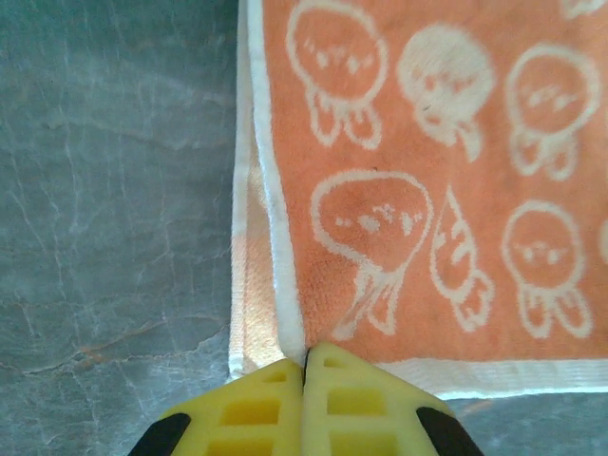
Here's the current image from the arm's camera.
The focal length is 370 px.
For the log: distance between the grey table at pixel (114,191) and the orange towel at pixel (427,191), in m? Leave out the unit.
0.140
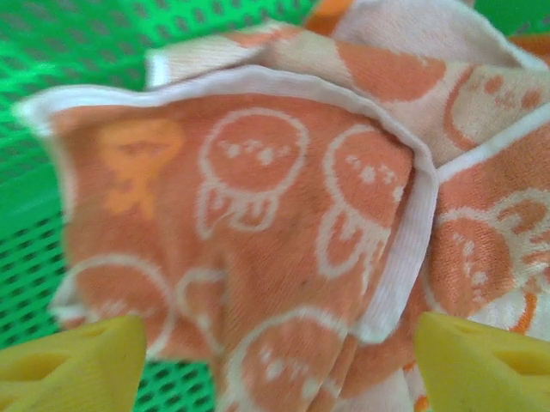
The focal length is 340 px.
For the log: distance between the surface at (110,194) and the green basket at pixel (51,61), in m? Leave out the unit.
0.059
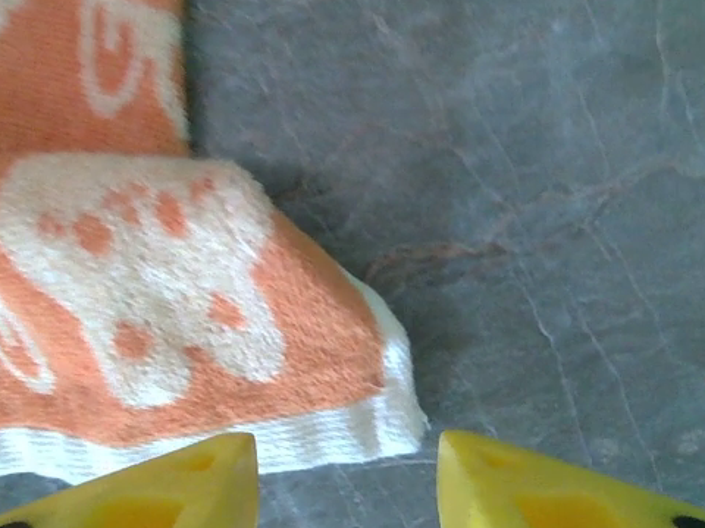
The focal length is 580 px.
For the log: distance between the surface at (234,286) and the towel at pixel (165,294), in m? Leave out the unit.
0.015
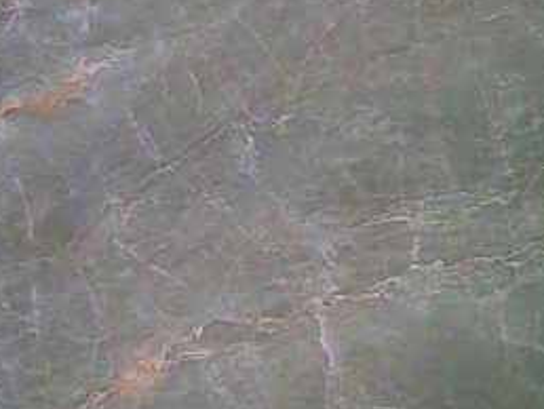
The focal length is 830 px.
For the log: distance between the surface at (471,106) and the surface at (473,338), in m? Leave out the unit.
0.071
